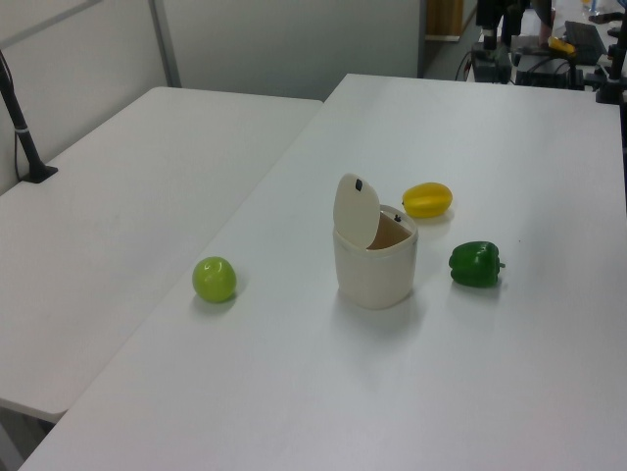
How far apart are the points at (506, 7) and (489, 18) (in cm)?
4.5
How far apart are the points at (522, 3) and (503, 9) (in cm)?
7.0
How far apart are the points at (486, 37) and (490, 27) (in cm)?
2.9
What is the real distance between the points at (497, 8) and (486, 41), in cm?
5.7
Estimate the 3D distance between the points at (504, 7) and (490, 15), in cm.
3.7
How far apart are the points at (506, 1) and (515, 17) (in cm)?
8.7
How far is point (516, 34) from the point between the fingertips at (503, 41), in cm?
4.3
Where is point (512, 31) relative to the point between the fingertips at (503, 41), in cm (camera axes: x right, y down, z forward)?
2.6, -2.6, 2.4
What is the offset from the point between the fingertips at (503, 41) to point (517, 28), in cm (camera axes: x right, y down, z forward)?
3.2, -2.8, 1.5
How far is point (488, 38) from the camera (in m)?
1.026
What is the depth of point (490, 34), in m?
1.020
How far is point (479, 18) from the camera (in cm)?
100.2
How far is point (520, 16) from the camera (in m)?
1.072
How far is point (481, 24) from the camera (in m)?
1.003
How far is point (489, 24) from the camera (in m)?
0.994
